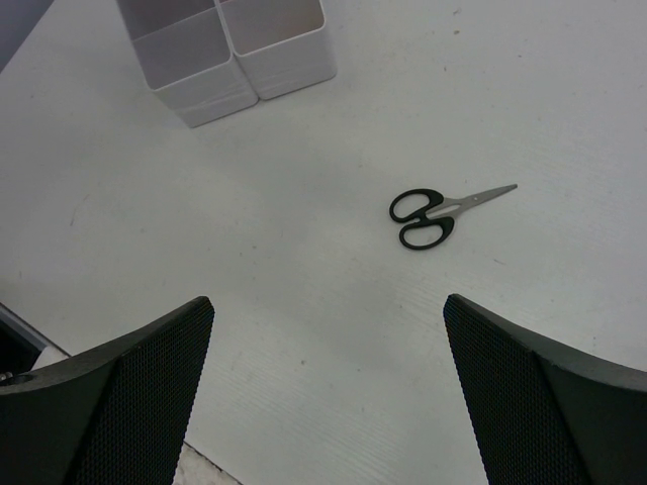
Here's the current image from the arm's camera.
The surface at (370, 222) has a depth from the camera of 0.38 m.
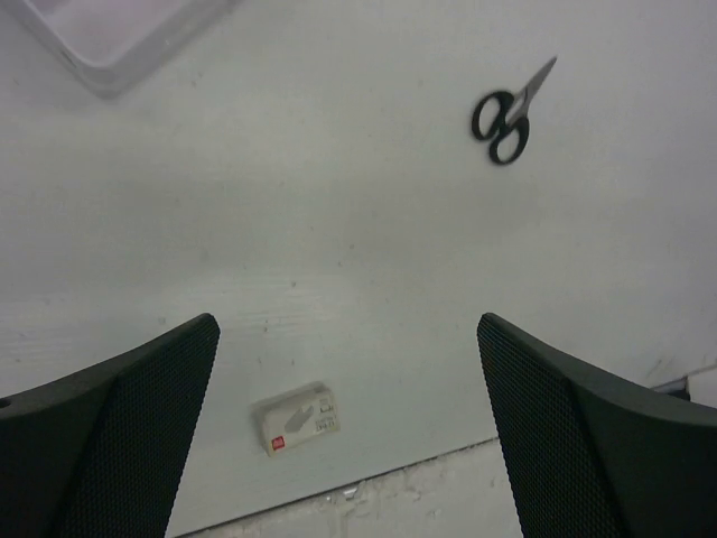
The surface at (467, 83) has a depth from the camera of 0.34 m.
